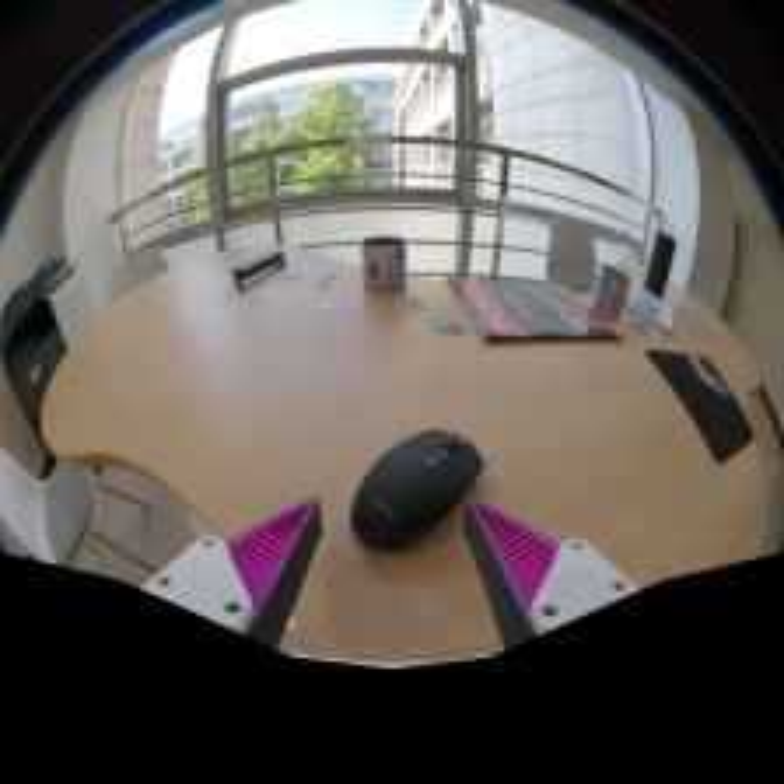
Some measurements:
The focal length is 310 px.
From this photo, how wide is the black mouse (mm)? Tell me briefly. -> To fit around the black mouse, the fingers should spread 57 mm.
